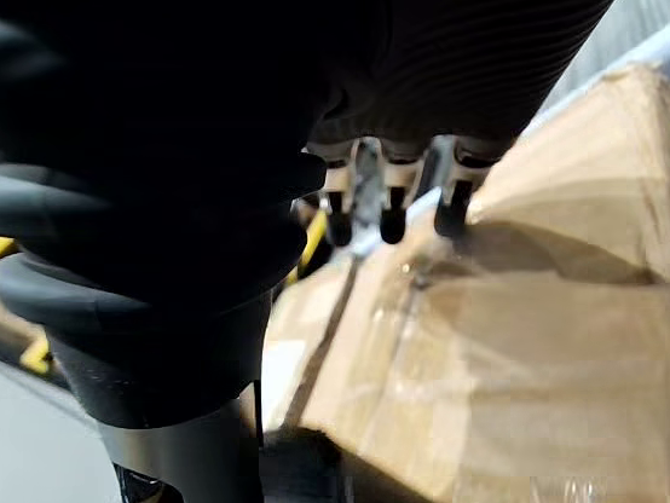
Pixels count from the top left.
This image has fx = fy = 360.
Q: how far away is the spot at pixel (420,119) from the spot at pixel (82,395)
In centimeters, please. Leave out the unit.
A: 8.7
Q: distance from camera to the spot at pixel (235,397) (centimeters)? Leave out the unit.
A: 7.7
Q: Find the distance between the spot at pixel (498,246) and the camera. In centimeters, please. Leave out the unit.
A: 13.7
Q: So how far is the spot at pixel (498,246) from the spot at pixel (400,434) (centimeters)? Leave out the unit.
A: 8.1
